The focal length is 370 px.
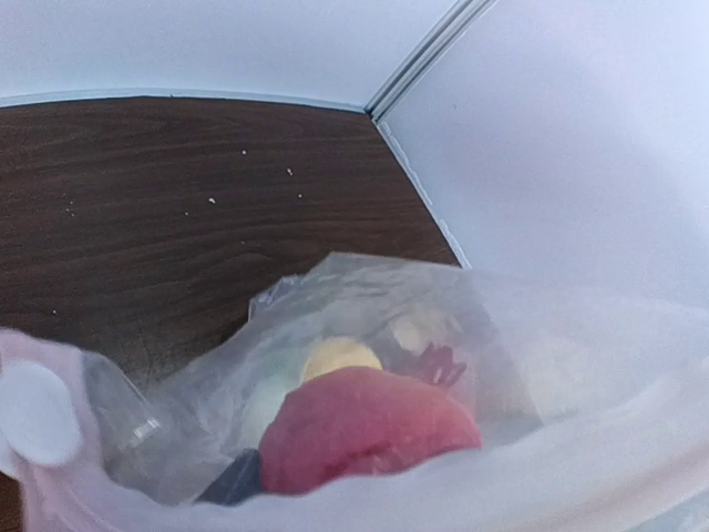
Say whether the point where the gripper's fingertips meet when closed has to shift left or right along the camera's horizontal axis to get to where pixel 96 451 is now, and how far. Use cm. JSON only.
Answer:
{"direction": "left", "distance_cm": 16.2}

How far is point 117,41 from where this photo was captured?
0.922ft

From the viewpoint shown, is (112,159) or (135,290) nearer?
(135,290)

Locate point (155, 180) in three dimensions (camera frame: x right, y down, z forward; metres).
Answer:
(-0.198, -0.093, 0.309)

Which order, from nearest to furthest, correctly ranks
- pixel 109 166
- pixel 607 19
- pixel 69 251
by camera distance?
1. pixel 69 251
2. pixel 109 166
3. pixel 607 19

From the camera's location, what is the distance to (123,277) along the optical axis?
25.4 cm

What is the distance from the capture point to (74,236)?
0.240 meters

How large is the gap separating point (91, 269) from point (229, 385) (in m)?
0.144

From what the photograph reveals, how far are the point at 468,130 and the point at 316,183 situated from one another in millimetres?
270

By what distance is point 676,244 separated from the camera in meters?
0.359

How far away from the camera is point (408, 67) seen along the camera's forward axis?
1.834 ft

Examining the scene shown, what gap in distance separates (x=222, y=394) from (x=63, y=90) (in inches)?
14.43

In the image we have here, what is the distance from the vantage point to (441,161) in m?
0.582

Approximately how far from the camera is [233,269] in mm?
319

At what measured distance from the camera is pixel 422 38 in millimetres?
518

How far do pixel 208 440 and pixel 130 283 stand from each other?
137 mm

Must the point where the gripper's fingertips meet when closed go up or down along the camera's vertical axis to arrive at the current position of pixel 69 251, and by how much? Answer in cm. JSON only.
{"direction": "up", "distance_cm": 7.4}

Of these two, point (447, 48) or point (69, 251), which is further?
point (447, 48)

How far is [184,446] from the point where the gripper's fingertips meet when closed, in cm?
17.4

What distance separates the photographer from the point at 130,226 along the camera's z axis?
27.5cm

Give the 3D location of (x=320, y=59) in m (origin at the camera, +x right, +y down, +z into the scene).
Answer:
(-0.062, -0.313, 0.470)

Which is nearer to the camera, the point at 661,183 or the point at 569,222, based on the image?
the point at 661,183

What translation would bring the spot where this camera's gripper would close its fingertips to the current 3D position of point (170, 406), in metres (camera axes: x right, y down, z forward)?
(-0.136, 0.036, 0.132)

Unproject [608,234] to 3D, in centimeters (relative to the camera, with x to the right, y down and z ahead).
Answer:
(32.7, -5.7, 42.2)

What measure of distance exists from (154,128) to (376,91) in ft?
1.301

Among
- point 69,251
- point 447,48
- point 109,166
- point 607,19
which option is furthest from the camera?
point 447,48

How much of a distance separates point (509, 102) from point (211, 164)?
42.1cm
